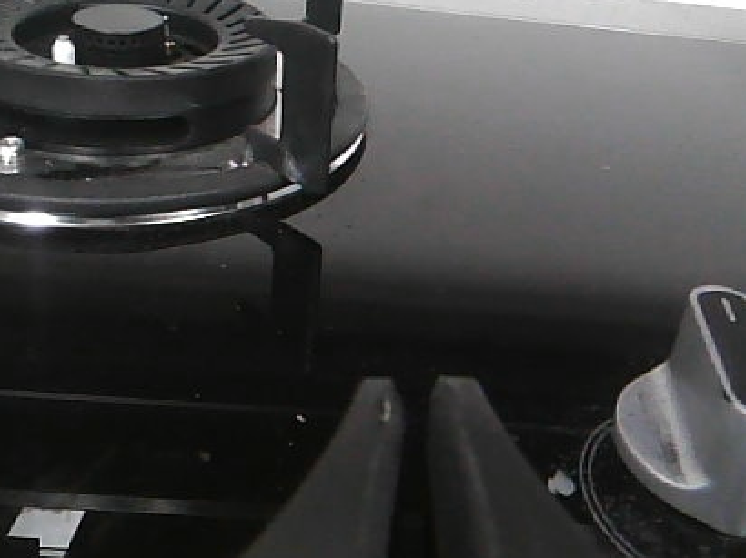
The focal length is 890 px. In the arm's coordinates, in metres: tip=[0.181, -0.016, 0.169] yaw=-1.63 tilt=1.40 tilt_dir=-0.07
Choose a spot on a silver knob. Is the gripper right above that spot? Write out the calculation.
Silver knob: at (708, 426)
Going straight down, the gripper lands: below the picture
Error right in the picture ≈ 0.061 m
Error up in the picture ≈ 0.043 m
Picture right, in the arm's axes = (cos(yaw), sin(yaw)) = (cos(-1.63), sin(-1.63)) = (-0.059, -0.998)
Picture up, in the arm's axes = (-sin(yaw), cos(yaw)) = (0.998, -0.059)
Move = error right · picture right + error up · picture up = 0.061 · (-0.059, -0.998) + 0.043 · (0.998, -0.059) = (0.039, -0.063) m
Goal = tip + move = (0.181, -0.016) + (0.039, -0.063) = (0.220, -0.079) m
Length of the move = √(0.039² + (-0.063)²) = 0.074 m
Lined up (within 0.02 m)? 0.074 ≥ 0.02, so no
